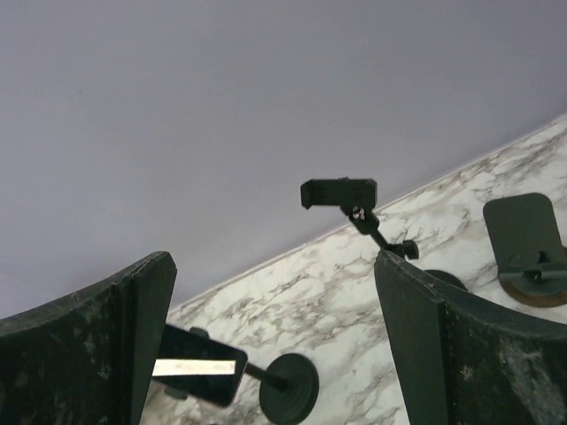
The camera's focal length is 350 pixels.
| pixel <184, 251> distance to camera | 31.0 inches |
| point-to-point distance pixel <239, 47>–pixel <161, 398> | 28.1 inches |
| pixel <432, 120> distance to camera | 22.6 inches |
| pixel <32, 248> distance from lens | 30.1 inches |
| pixel <532, 226> distance from pixel <184, 251> | 25.7 inches |
